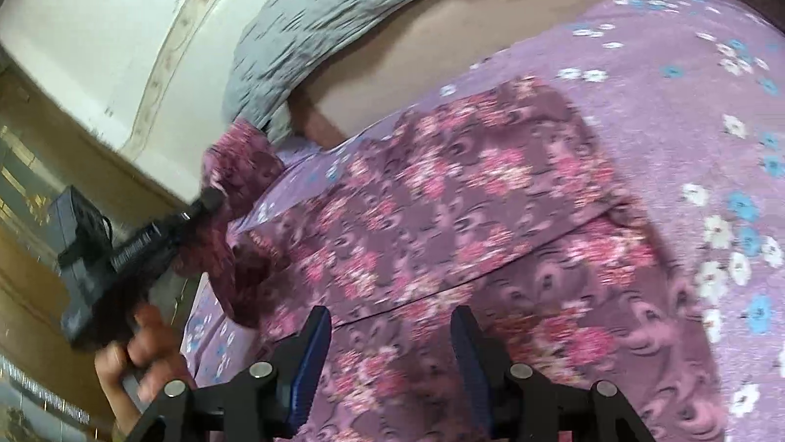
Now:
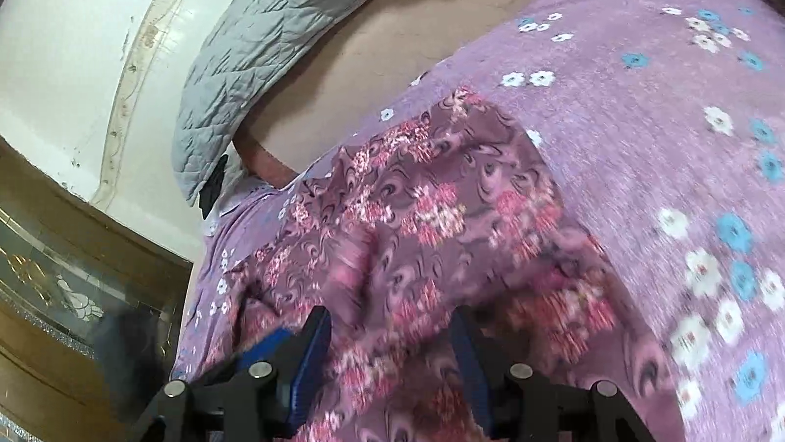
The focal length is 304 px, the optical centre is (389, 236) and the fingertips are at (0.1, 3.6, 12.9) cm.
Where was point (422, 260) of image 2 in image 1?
[490, 207]
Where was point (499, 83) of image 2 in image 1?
[556, 75]
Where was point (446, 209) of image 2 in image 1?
[513, 168]
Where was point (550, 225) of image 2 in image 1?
[607, 180]
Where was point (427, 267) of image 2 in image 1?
[495, 213]
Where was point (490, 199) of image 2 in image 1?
[554, 162]
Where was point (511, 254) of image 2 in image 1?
[573, 201]
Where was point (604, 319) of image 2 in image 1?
[645, 259]
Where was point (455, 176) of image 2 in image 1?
[521, 142]
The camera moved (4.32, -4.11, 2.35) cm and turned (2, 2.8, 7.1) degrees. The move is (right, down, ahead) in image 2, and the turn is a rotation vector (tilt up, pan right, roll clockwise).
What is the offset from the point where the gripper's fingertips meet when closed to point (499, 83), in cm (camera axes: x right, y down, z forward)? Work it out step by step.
Same point in image 1: (556, 75)
Lens distortion: too large to triangulate
Depth by eye ≈ 26.3 cm
Right of the camera ≈ 11.1 cm
Down from the camera ≈ -15.3 cm
From the fingertips = (right, down, depth) − fingertips = (11.1, -15.3, 26.3) − (0.1, 3.6, 12.9) = (11.0, -18.9, 13.4) cm
Between the fingers? no
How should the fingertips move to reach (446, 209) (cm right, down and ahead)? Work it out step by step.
Same point in image 1: (513, 168)
Lens distortion: too large to triangulate
Depth by eye ≈ 20.9 cm
Right of the camera = (x − centre x) × depth ÷ focal length = (446 − 389) × 20.9 ÷ 304 = 3.9 cm
Down from the camera = (y − centre y) × depth ÷ focal length = (209 − 236) × 20.9 ÷ 304 = -1.9 cm
From the fingertips = (right, down, depth) − fingertips = (3.9, -1.9, 20.9) − (0.1, 3.6, 12.9) = (3.8, -5.5, 8.0) cm
Between the fingers? no
